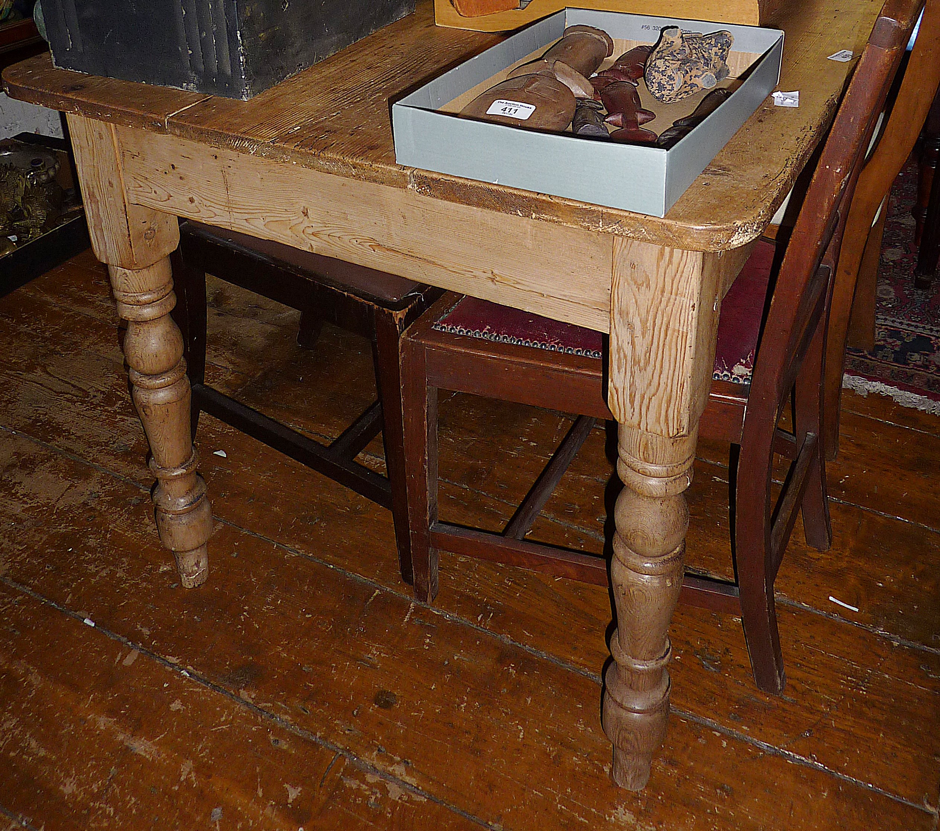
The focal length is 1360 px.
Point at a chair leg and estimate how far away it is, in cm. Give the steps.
Position in the image: (393, 429)
Opposite edges: (383, 310), (408, 583)
Apparent span = √((408 − 383)² + (583 − 310)²) = 274 px
True span ≈ 39.7 cm
Distance = focal length × true span ÷ apparent span = 1360 × 39.7 ÷ 274 = 197.1 cm
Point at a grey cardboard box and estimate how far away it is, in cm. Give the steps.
Position in the image: (564, 150)
Opposite edges: (395, 141), (775, 84)
Apparent span = √((775 − 395)² + (141 − 84)²) = 384 px
True span ≈ 41.2 cm
Distance = focal length × true span ÷ apparent span = 1360 × 41.2 ÷ 384 = 145.9 cm
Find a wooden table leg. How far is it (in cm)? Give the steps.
Position in the image: (652, 476)
Opposite edges: (629, 788), (670, 250)
Apparent span = √((670 − 629)² + (788 − 250)²) = 540 px
True span ≈ 63.9 cm
Distance = focal length × true span ÷ apparent span = 1360 × 63.9 ÷ 540 = 160.9 cm
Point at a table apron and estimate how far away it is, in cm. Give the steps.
Position in the image: (468, 257)
Opposite edges: (116, 145), (712, 337)
Apparent span = √((712 − 116)² + (337 − 145)²) = 626 px
True span ≈ 72.9 cm
Distance = focal length × true span ÷ apparent span = 1360 × 72.9 ÷ 626 = 158.4 cm
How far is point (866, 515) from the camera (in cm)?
232.9
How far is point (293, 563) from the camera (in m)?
2.257
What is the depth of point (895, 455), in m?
2.470
